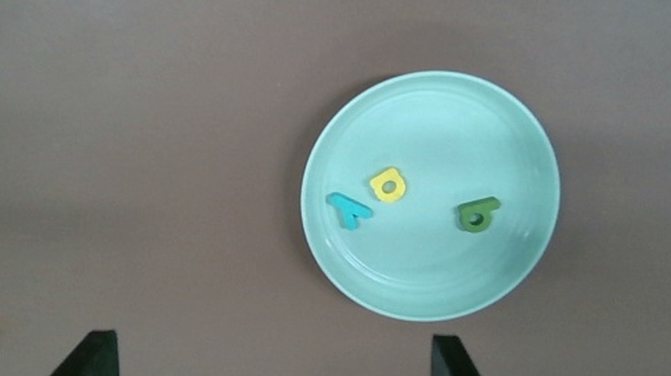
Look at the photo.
How much more forward travel do the fingers need to be level with the blue plate near column 429, row 239?
0.269m
Looking at the image, is the blue plate near column 429, row 239 situated on the gripper's left or right?
Right
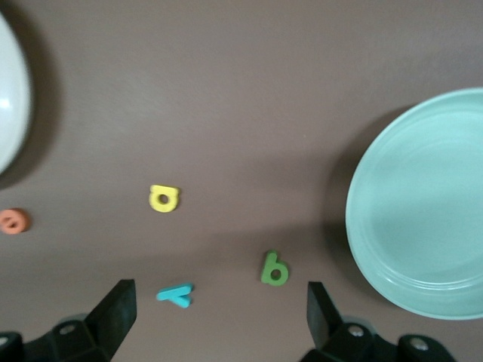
How much more forward travel do the fingers need to be level with the blue plate near column 415, row 207?
0.102m
Looking at the image, is the blue plate near column 415, row 207 situated on the gripper's left or right?
Right
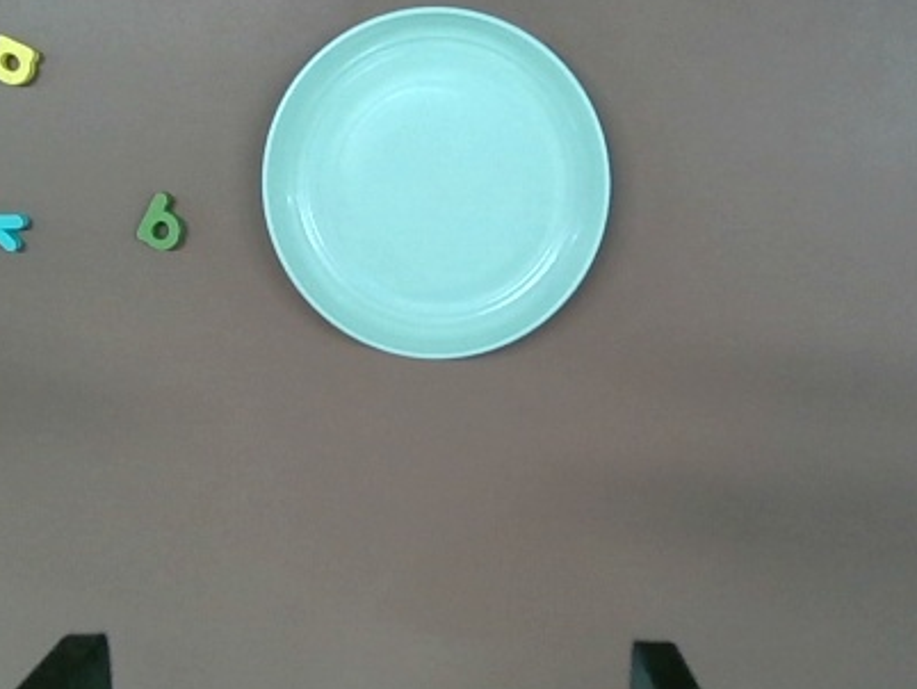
How much more forward travel do the fingers need to be level with the blue plate near column 439, row 153?
0.372m
Looking at the image, is the blue plate near column 439, row 153 situated on the gripper's left or right?
Right
